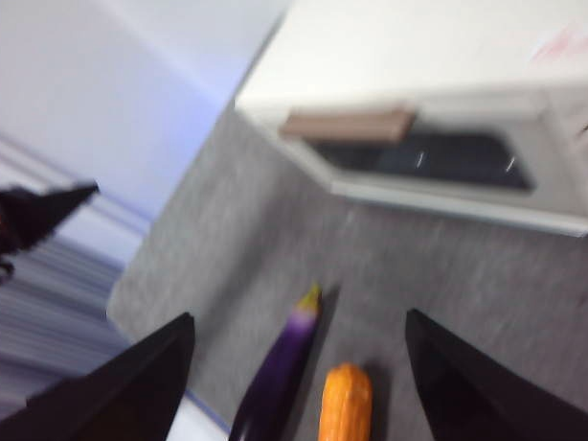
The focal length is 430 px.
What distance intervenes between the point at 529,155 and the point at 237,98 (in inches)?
10.94

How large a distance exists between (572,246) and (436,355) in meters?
0.330

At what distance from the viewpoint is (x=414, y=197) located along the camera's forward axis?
1.491ft

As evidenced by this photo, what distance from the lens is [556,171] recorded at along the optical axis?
11.25 inches

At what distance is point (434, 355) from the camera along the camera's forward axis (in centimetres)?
9.9

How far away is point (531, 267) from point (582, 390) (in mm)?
104

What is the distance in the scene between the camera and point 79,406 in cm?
7.6

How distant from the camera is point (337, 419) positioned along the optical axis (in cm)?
37.3

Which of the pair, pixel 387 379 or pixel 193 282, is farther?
pixel 193 282

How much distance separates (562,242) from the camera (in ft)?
1.203

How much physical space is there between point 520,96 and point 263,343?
40.3 cm

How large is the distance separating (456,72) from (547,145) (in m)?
0.073

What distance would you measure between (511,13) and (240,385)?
46.0 centimetres

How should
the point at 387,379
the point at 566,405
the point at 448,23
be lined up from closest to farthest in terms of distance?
the point at 566,405, the point at 448,23, the point at 387,379

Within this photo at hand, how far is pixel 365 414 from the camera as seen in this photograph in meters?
0.380

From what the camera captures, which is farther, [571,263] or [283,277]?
[283,277]

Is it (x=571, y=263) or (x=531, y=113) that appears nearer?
(x=531, y=113)

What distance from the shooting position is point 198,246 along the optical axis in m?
0.731

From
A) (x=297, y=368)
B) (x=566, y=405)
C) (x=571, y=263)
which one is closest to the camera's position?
(x=566, y=405)

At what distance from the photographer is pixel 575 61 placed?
206 mm

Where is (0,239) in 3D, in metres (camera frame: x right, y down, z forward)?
(-0.265, 0.017, 0.395)

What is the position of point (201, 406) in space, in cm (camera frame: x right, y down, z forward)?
(-11.7, 23.5, 55.0)

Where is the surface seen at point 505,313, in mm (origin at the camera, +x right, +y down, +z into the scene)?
(180, 80, 368)
